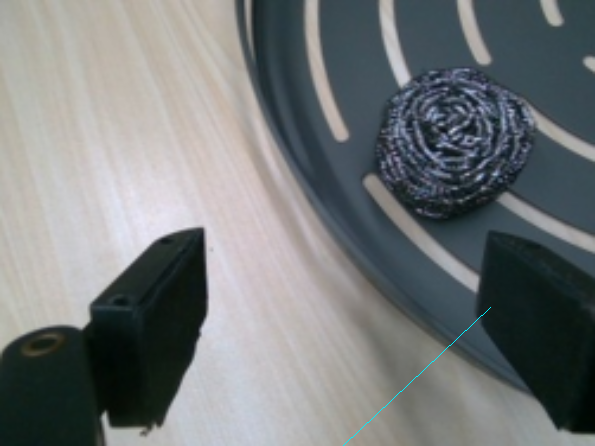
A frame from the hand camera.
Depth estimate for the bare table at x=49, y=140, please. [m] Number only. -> 0.225
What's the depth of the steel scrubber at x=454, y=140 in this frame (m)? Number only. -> 0.150
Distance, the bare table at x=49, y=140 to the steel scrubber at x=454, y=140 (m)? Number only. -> 0.211
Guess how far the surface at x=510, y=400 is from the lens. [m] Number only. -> 0.164
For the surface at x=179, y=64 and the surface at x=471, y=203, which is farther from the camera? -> surface at x=179, y=64
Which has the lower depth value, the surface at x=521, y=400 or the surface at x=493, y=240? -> surface at x=493, y=240
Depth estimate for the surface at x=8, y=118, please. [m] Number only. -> 0.232
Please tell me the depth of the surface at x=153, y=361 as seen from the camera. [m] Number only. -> 0.070
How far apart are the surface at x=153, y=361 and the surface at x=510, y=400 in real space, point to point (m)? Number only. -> 0.155
